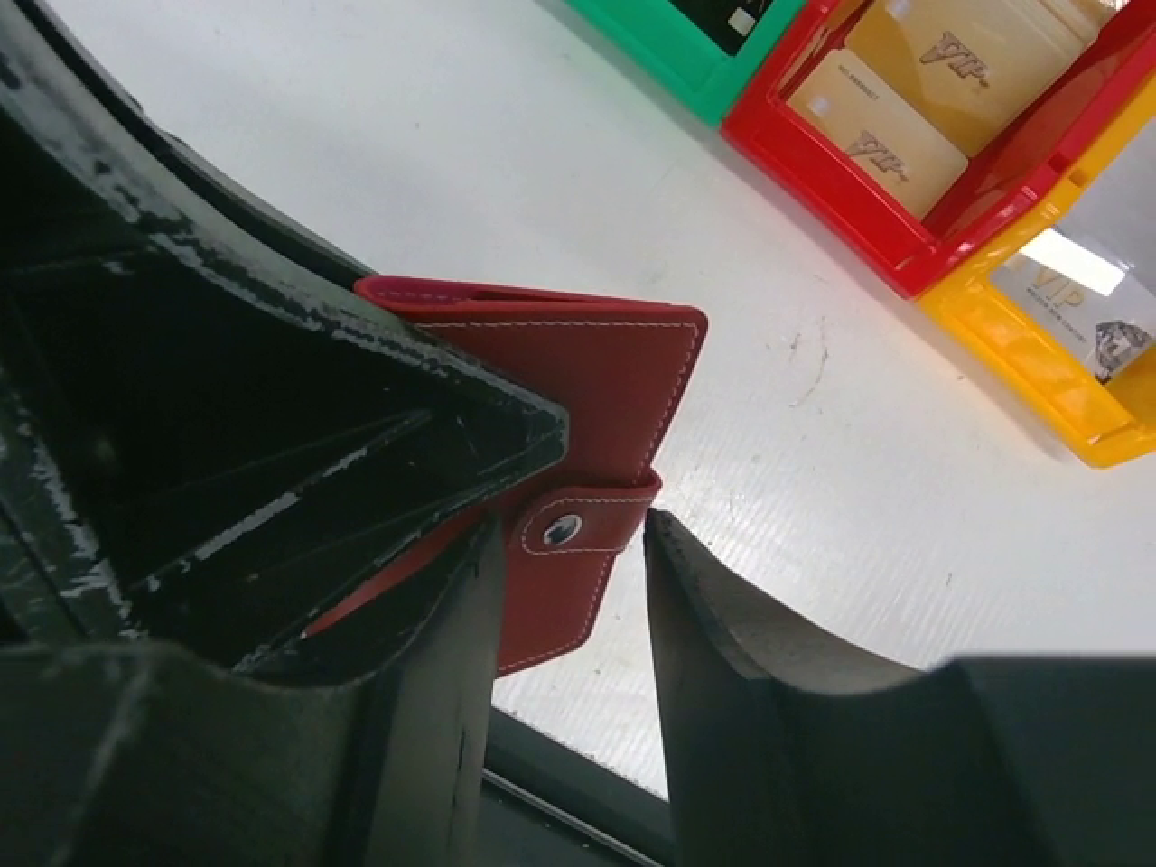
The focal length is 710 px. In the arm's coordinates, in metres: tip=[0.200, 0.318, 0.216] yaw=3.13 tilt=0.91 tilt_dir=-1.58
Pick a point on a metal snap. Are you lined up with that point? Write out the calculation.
Metal snap: at (568, 524)
Where the gripper would land if lowered straight down: (574, 522)
Gap right in the picture ≈ -0.001 m
Gap up in the picture ≈ -0.001 m
Picture right, in the arm's axes = (cos(yaw), sin(yaw)) = (cos(3.13), sin(3.13)) = (-1.000, 0.012)
Picture up, in the arm's axes = (-sin(yaw), cos(yaw)) = (-0.012, -1.000)
Move = gap right · picture right + gap up · picture up = -0.001 · (-1.000, 0.012) + (-0.001) · (-0.012, -1.000) = (0.001, 0.001) m
Target = tip + move = (0.200, 0.318) + (0.001, 0.001) = (0.201, 0.319) m
Distance to move = √(0.001² + 0.001²) = 0.001 m
Lined up (within 0.02 m)? 0.001 < 0.02, so yes
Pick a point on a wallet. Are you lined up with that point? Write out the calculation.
Wallet: at (611, 360)
Where the gripper would land if lowered straight down: (574, 522)
Gap right in the picture ≈ 0.008 m
Gap up in the picture ≈ 0.034 m
Picture right, in the arm's axes = (cos(yaw), sin(yaw)) = (cos(3.13), sin(3.13)) = (-1.000, 0.012)
Picture up, in the arm's axes = (-sin(yaw), cos(yaw)) = (-0.012, -1.000)
Move = gap right · picture right + gap up · picture up = 0.008 · (-1.000, 0.012) + 0.034 · (-0.012, -1.000) = (-0.008, -0.034) m
Target = tip + move = (0.200, 0.318) + (-0.008, -0.034) = (0.192, 0.284) m
Distance to move = √((-0.008)² + (-0.034)²) = 0.035 m
Lined up (within 0.02 m)? 0.035 ≥ 0.02, so no
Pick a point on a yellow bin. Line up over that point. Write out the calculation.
Yellow bin: at (1034, 302)
Where the gripper would land if lowered straight down: (574, 522)
Gap right in the picture ≈ 0.220 m
Gap up in the picture ≈ 0.091 m
Picture right, in the arm's axes = (cos(yaw), sin(yaw)) = (cos(3.13), sin(3.13)) = (-1.000, 0.012)
Picture up, in the arm's axes = (-sin(yaw), cos(yaw)) = (-0.012, -1.000)
Move = gap right · picture right + gap up · picture up = 0.220 · (-1.000, 0.012) + 0.091 · (-0.012, -1.000) = (-0.221, -0.088) m
Target = tip + move = (0.200, 0.318) + (-0.221, -0.088) = (-0.021, 0.230) m
Distance to move = √((-0.221)² + (-0.088)²) = 0.238 m
Lined up before the move (within 0.02 m)? 0.238 ≥ 0.02, so no
